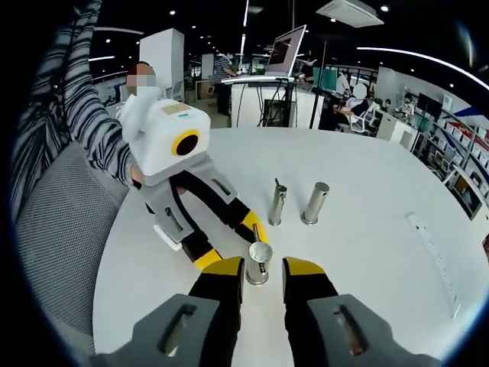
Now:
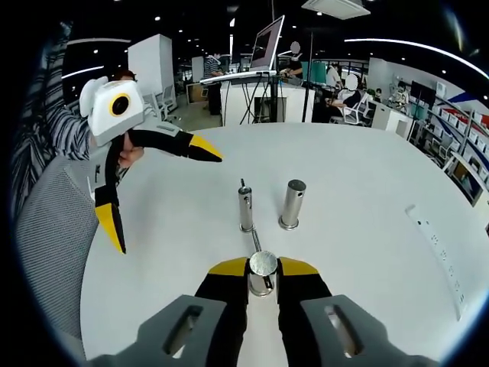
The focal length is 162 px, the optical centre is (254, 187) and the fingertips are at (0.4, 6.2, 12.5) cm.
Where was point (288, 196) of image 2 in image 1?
[314, 195]
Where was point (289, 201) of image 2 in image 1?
[313, 199]
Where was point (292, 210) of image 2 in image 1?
[315, 207]
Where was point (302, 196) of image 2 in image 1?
[325, 196]
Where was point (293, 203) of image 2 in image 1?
[317, 202]
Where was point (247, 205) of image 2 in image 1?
[281, 201]
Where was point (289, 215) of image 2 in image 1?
[312, 211]
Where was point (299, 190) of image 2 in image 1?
[324, 191]
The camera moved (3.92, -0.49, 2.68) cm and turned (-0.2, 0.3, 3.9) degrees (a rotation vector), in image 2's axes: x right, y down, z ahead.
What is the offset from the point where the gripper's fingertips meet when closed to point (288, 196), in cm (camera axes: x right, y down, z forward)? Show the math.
Same point in image 1: (314, 195)
Lens distortion: too large to triangulate
Depth by eye ~ 17.3 cm
Right of the camera ~ 3.8 cm
Down from the camera ~ 1.0 cm
From the fingertips = (right, down, depth) - fingertips = (3.8, 1.0, 17.3) - (0.4, 6.2, 12.5) = (3.4, -5.2, 4.8) cm
Is that point where the fingertips would close? no
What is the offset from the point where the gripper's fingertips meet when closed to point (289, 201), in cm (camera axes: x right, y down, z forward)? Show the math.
Same point in image 1: (313, 199)
Lens distortion: too large to triangulate
Depth by eye ~ 17.5 cm
Right of the camera = (x - centre x) * depth / focal length = (289 - 254) * 17.5 / 162 = 3.8 cm
Down from the camera = (y - centre y) * depth / focal length = (201 - 187) * 17.5 / 162 = 1.5 cm
From the fingertips = (right, down, depth) - fingertips = (3.8, 1.5, 17.5) - (0.4, 6.2, 12.5) = (3.4, -4.7, 5.0) cm
Is that point where the fingertips would close? no
